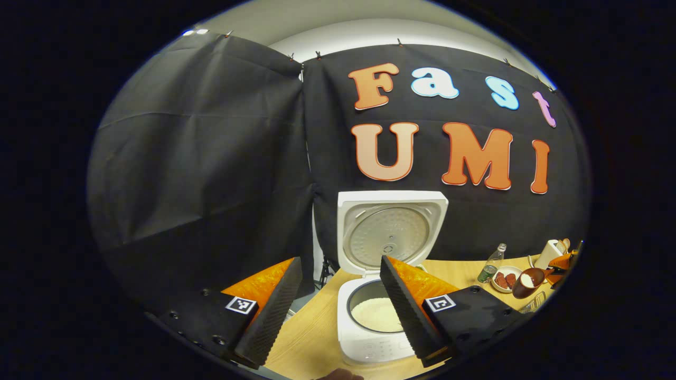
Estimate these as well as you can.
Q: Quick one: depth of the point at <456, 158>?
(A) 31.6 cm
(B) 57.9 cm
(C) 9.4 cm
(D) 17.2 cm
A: B
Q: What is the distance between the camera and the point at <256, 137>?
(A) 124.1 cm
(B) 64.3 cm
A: B
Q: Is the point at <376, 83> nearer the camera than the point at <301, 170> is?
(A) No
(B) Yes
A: B
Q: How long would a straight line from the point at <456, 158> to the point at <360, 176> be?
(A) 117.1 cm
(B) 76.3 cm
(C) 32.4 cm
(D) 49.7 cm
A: D
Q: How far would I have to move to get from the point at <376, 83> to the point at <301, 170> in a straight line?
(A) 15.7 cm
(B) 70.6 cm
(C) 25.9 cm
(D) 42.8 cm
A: B
